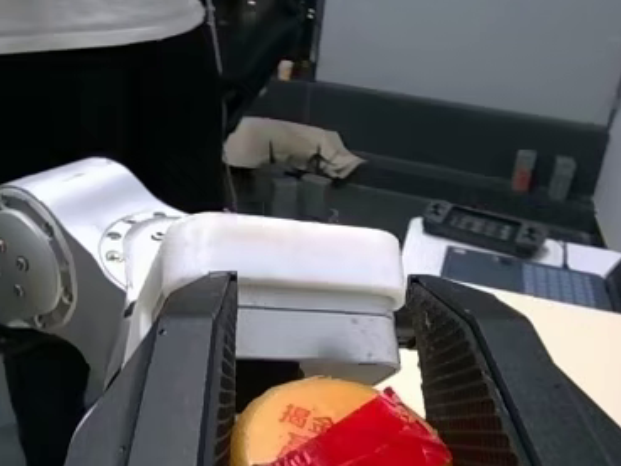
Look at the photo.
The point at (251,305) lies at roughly 0.109 metres from the camera.
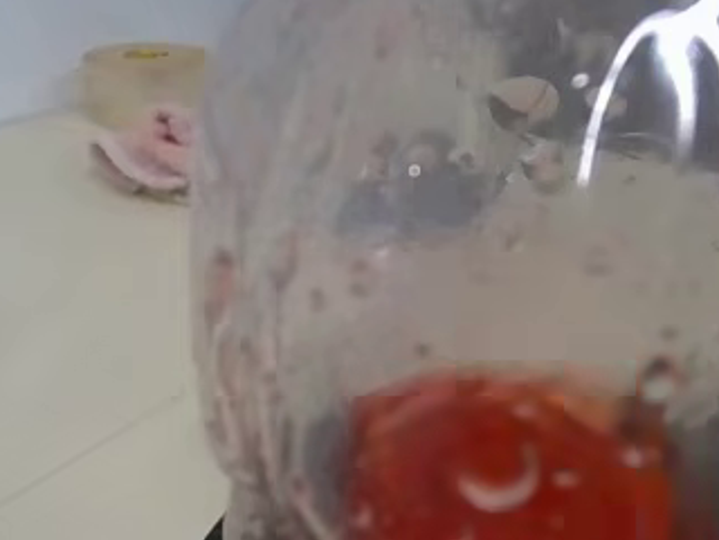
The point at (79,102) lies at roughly 0.764 metres from the camera.
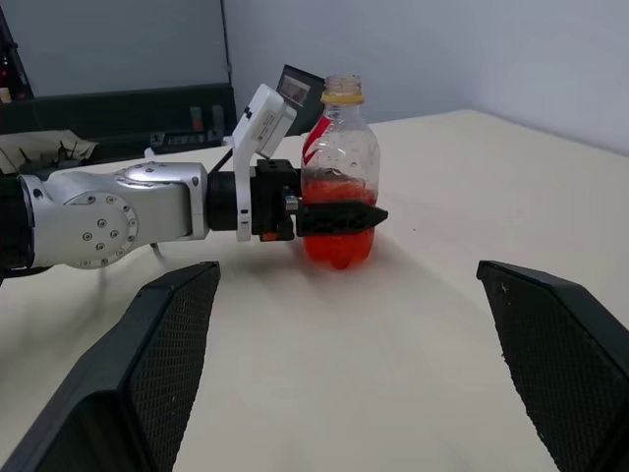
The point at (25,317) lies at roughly 0.319 metres from the camera.
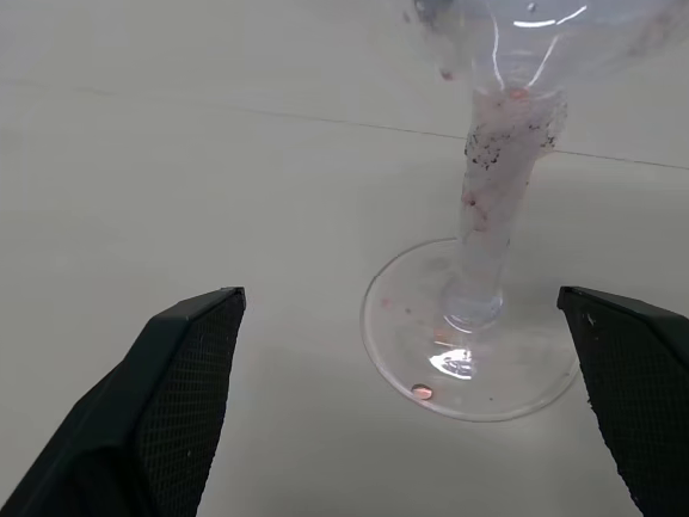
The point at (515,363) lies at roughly 0.157 metres from the camera.
